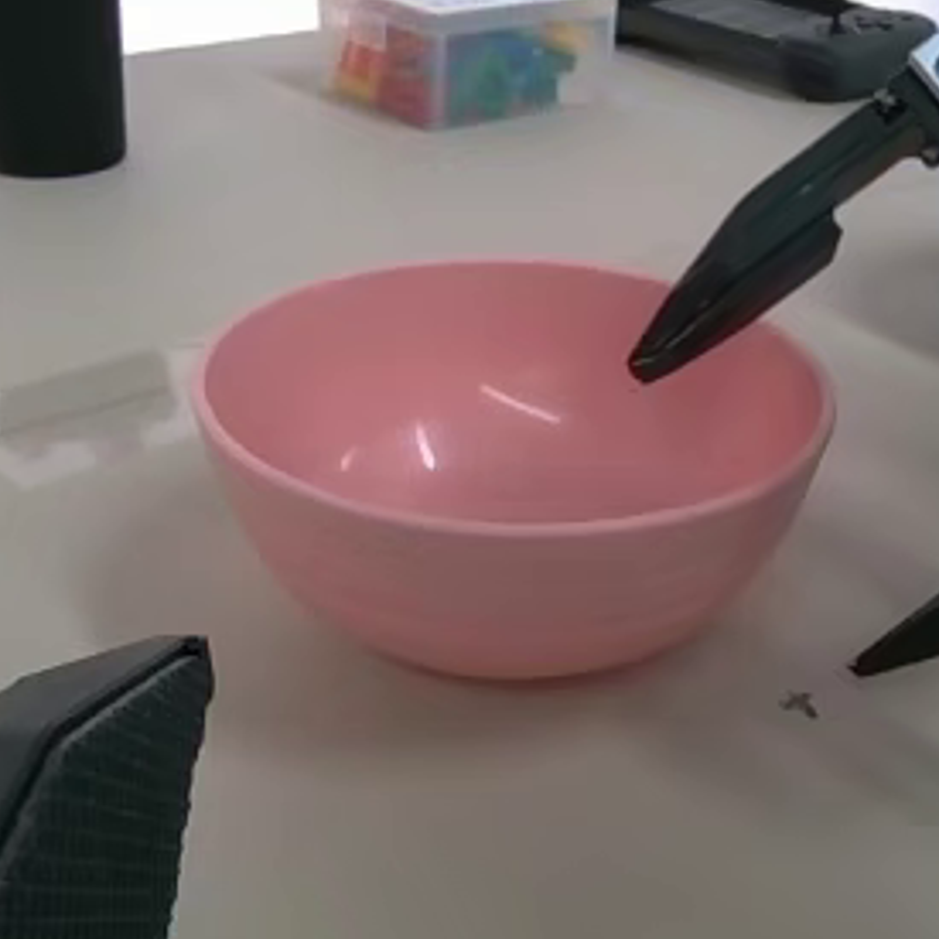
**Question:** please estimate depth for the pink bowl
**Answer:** 337 millimetres

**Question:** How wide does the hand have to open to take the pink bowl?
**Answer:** 113 millimetres

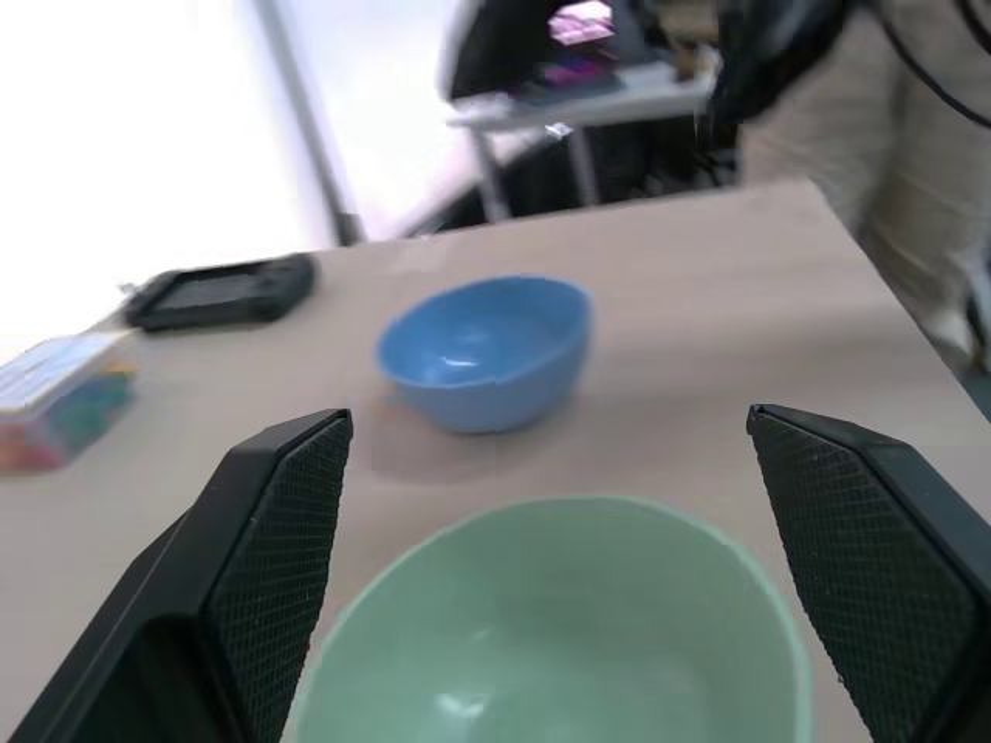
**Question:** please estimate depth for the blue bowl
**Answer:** 427 millimetres

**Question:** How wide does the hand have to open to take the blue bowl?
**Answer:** 119 millimetres

